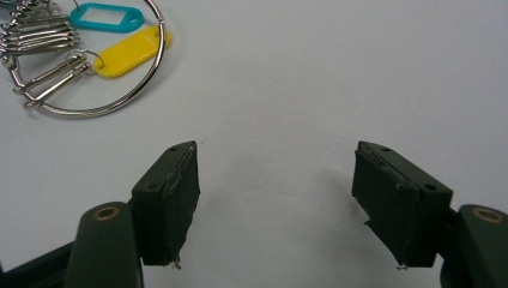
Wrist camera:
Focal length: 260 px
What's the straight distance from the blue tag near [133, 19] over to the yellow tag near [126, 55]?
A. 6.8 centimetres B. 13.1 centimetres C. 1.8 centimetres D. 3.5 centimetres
D.
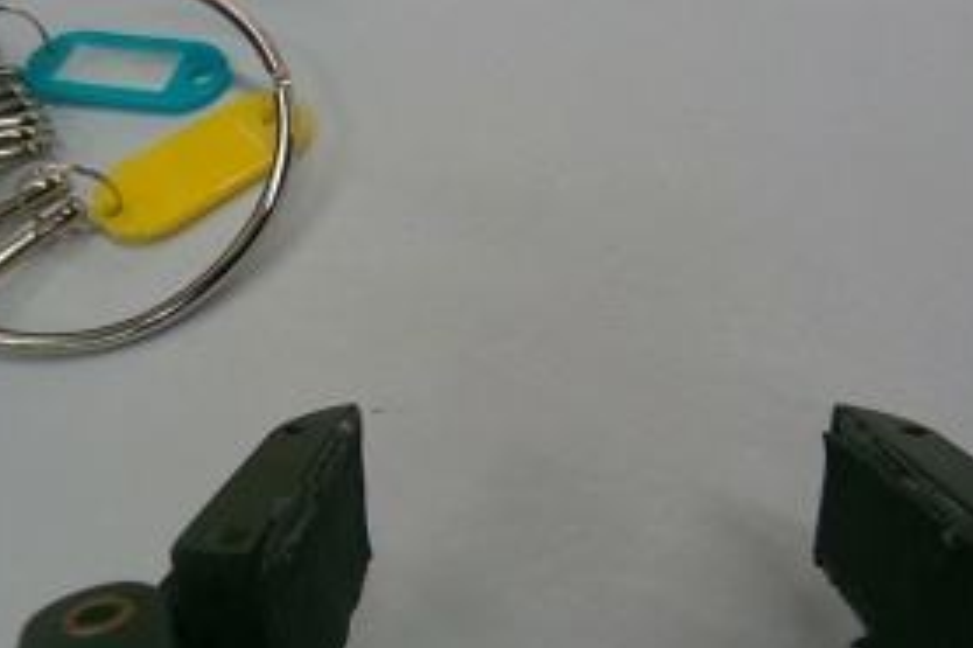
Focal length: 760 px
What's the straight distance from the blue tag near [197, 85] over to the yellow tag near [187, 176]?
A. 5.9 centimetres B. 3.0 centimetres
B.
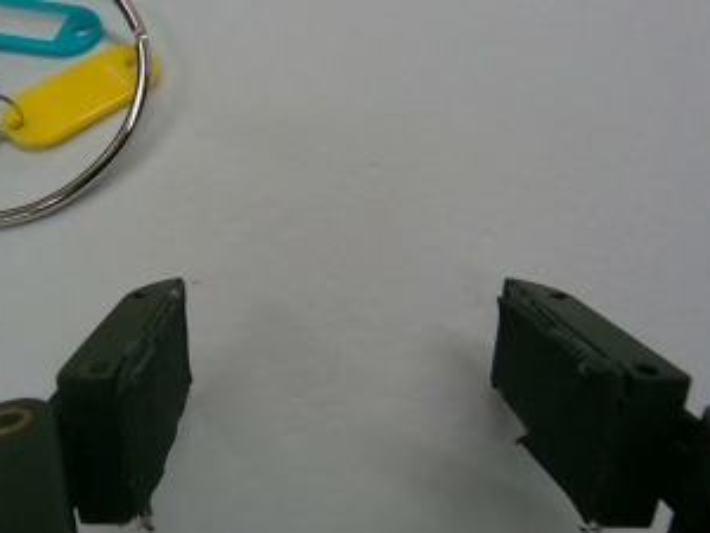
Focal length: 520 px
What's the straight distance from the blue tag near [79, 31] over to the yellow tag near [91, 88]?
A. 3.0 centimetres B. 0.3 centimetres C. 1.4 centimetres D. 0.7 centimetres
A.
